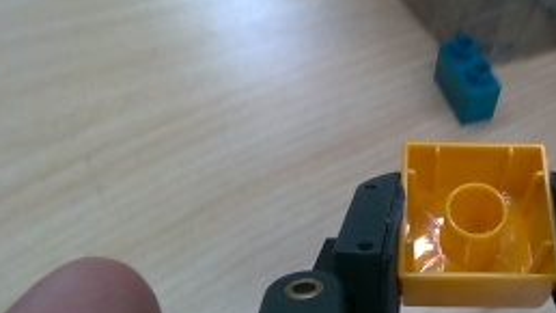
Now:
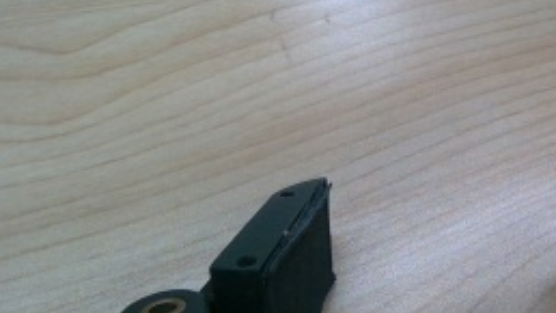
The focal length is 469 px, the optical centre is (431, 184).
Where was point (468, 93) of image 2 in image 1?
[260, 204]
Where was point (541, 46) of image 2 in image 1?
[327, 149]
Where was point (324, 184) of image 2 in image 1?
out of view
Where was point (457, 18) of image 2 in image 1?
[256, 135]
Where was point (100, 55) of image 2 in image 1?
out of view
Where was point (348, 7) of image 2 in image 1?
[158, 141]
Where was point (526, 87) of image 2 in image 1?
[311, 189]
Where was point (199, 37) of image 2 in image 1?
[18, 192]
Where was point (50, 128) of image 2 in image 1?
out of view
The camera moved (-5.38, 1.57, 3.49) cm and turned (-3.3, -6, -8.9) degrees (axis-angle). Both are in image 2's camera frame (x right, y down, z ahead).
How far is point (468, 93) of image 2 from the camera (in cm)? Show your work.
In image 1: (260, 204)
Lens distortion: small
Corrected for the turn = (260, 204) rotated by (3.3, 6, 8.9) degrees = (315, 155)
Parallax in x = 315 - 468 = -153 px
Pixels from centre = 315 - 431 = -116 px
Depth = (focal length * move right - pixels from centre * move ahead) / parallax = (469 * (-5.38) - (-116) * 3.49) / (-153) = (-2523.22 - (-404.84)) / (-153) = -2118.38 / (-153) = 13.8 cm
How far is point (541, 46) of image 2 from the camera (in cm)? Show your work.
In image 1: (327, 149)
Lens distortion: small
Corrected for the turn = (327, 149) rotated by (3.3, 6, 8.9) degrees = (385, 111)
Parallax in x = 385 - 541 = -156 px
Pixels from centre = 385 - 431 = -46 px
Depth = (focal length * move right - pixels from centre * move ahead) / parallax = (469 * (-5.38) - (-46) * 3.49) / (-156) = (-2523.22 - (-160.54)) / (-156) = -2362.68 / (-156) = 15.1 cm
